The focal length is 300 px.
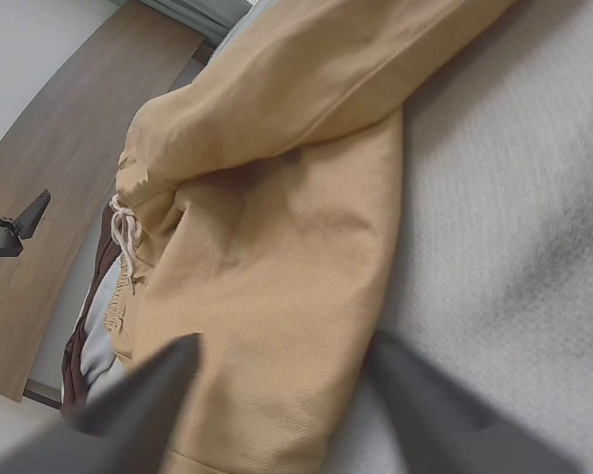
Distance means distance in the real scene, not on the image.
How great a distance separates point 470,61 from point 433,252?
0.220ft

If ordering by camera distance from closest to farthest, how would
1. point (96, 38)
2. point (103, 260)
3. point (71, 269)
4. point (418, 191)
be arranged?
point (418, 191) → point (103, 260) → point (71, 269) → point (96, 38)

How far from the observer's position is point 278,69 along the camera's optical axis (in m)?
0.102

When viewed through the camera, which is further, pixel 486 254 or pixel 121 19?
pixel 121 19

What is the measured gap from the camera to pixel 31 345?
2.142 feet

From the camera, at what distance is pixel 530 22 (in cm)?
6.7

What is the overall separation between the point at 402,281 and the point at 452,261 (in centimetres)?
1.6

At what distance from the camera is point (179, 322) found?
13.5 cm

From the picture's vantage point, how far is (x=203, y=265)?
15.1cm

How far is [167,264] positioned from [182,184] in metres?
0.047

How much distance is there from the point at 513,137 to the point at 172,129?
141 mm

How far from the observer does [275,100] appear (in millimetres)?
108

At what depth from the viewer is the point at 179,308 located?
0.142 m

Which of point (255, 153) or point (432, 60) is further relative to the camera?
point (255, 153)

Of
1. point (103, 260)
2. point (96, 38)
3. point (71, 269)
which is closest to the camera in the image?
point (103, 260)

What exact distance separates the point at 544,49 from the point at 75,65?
49.56 inches

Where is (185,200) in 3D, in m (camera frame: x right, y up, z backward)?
(-0.061, 0.019, -0.161)

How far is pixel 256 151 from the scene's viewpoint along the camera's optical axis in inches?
4.98

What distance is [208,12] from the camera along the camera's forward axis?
100.4 cm

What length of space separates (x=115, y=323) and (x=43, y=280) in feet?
2.153

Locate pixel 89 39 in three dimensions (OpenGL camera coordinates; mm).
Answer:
(-793, 719, -841)

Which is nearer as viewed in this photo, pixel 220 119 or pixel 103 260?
pixel 220 119

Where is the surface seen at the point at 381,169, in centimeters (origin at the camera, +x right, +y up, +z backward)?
(2.7, 2.1, -9.3)
